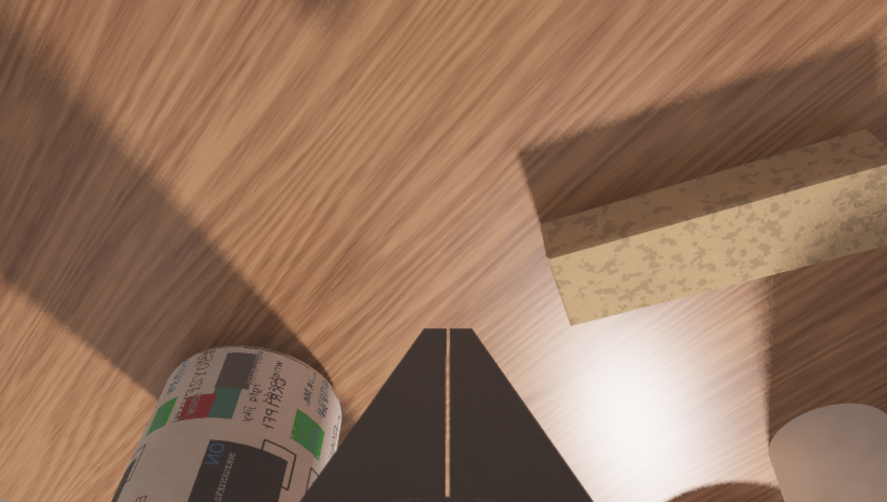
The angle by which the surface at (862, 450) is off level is 86°.
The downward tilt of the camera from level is 54°.
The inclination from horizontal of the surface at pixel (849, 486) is 86°.
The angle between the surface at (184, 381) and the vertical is 0°.
